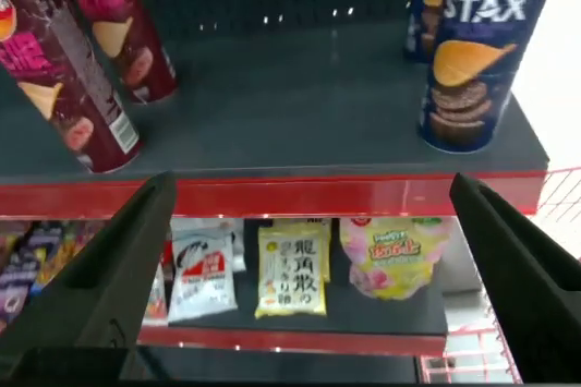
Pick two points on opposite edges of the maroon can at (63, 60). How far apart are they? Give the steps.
Physical size ≈ 6.5 cm
Edge pixels: (24, 93), (87, 41)
Size in pixels = sqrt((87 - 24)^2 + (93 - 41)^2) = 82 px
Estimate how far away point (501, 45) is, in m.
0.238
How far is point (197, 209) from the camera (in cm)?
34.5
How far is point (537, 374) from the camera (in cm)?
7.9
